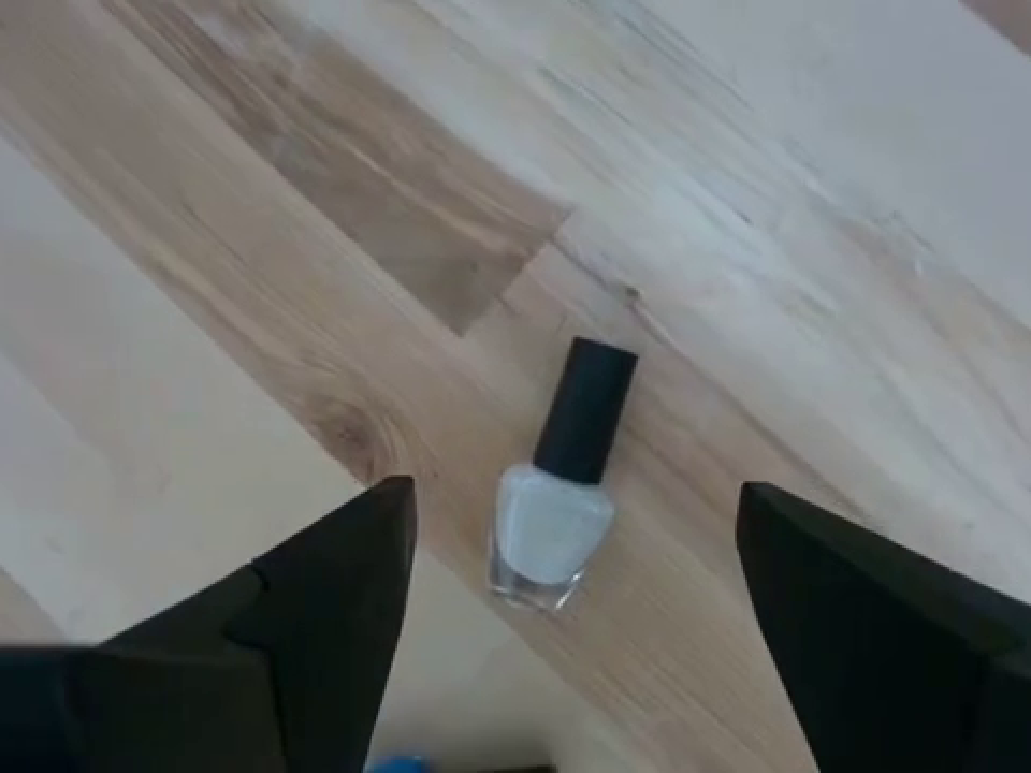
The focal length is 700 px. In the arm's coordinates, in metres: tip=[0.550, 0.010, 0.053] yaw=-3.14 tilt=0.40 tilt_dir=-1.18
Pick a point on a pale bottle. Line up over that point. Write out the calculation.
Pale bottle: pixel (550, 512)
Going straight down, the gripper lands at: (593, 477)
Gap right in the picture ~ -0.009 m
Gap up in the picture ~ -0.007 m
Picture right, in the arm's axes = (cos(yaw), sin(yaw)) = (cos(-3.14), sin(-3.14)) = (-1.000, -0.002)
Picture up, in the arm's axes = (-sin(yaw), cos(yaw)) = (0.002, -1.000)
Move = gap right * picture right + gap up * picture up = -0.009 * (-1.000, -0.002) + (-0.007) * (0.002, -1.000) = (0.009, 0.007) m
New position = tip + move = (0.550, 0.010) + (0.009, 0.007) = (0.559, 0.017) m
Distance to move = sqrt(0.009**2 + 0.007**2) = 0.011 m
Lined up to begin with (within 0.02 m)? 0.011 < 0.02, so yes
